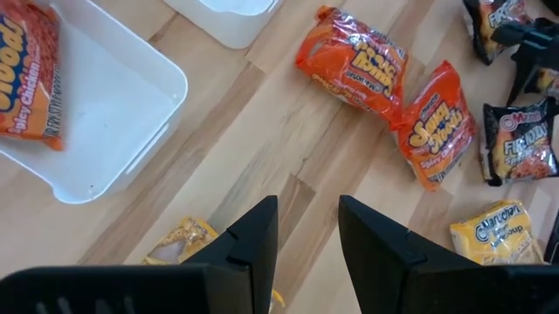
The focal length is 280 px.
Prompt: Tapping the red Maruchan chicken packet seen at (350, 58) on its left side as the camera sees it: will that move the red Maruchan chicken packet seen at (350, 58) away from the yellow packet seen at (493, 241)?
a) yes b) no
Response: b)

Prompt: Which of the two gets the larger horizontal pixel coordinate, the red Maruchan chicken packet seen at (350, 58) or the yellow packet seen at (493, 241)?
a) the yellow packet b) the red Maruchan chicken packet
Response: a)

